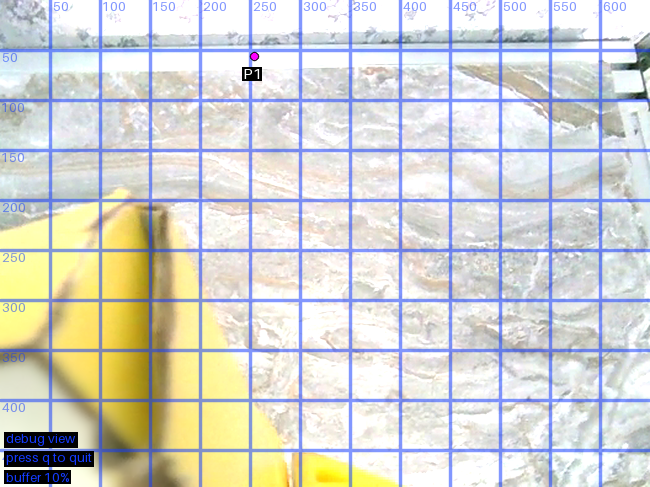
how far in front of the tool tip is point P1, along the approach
14.3 in
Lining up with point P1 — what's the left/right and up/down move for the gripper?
Left 0.8 in / up 3.3 in
